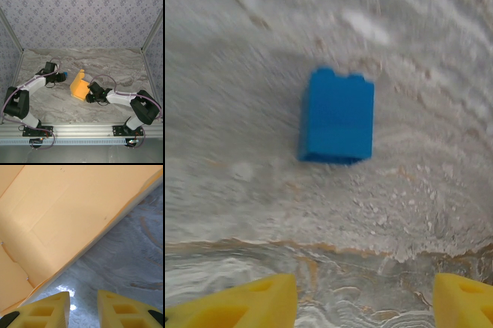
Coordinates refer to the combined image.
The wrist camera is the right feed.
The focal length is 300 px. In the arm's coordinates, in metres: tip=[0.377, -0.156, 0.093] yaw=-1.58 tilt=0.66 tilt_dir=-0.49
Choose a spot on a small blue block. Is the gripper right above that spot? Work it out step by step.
Small blue block: at (336, 115)
Going straight down, the gripper lands at: (319, 258)
Gap right in the picture ~ 0.000 m
Gap up in the picture ~ 0.070 m
Picture right, in the arm's axes = (cos(yaw), sin(yaw)) = (cos(-1.58), sin(-1.58)) = (-0.009, -1.000)
Picture up, in the arm's axes = (-sin(yaw), cos(yaw)) = (1.000, -0.009)
Move = gap right * picture right + gap up * picture up = 0.000 * (-0.009, -1.000) + 0.070 * (1.000, -0.009) = (0.070, -0.001) m
Goal = tip + move = (0.377, -0.156) + (0.070, -0.001) = (0.447, -0.157) m
Length of the move = sqrt(0.070**2 + (-0.001)**2) = 0.070 m
Lined up (within 0.02 m)? 0.070 >= 0.02, so no
